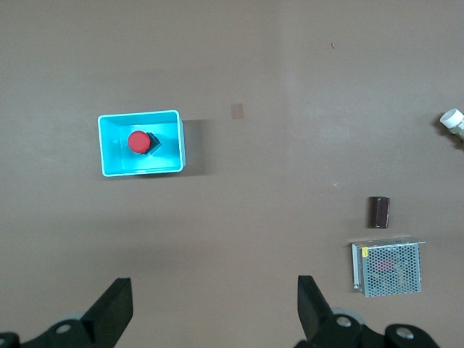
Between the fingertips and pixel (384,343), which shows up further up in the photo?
The fingertips
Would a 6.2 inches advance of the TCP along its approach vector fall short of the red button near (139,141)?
Yes
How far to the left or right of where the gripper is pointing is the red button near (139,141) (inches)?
6.0 left
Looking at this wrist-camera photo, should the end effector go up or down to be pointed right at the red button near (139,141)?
up
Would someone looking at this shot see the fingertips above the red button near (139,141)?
No
